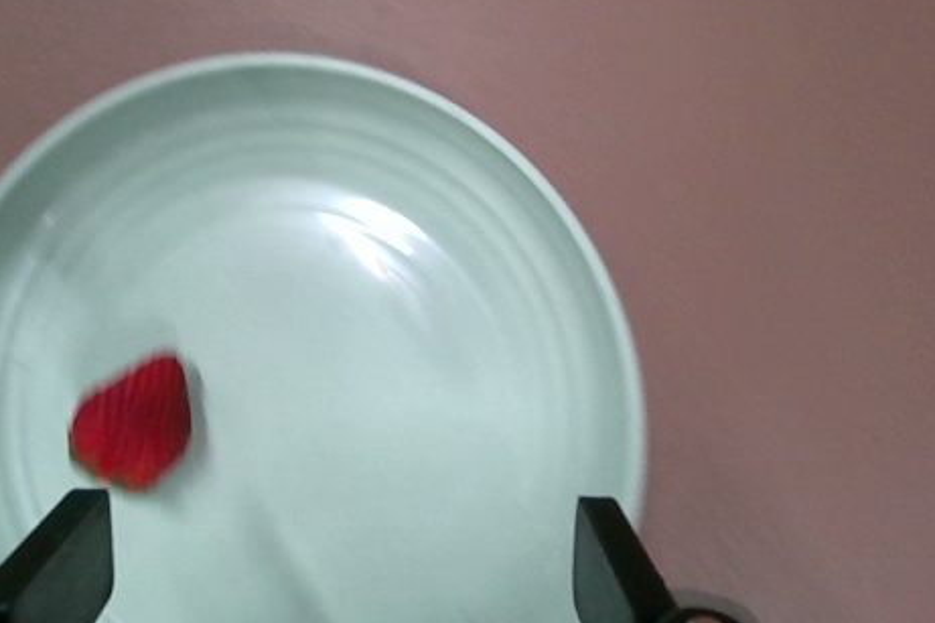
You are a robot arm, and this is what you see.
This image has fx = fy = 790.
The Euclidean distance from the gripper fingertips to the pale green plate near x=550, y=274 is 9.0 centimetres.
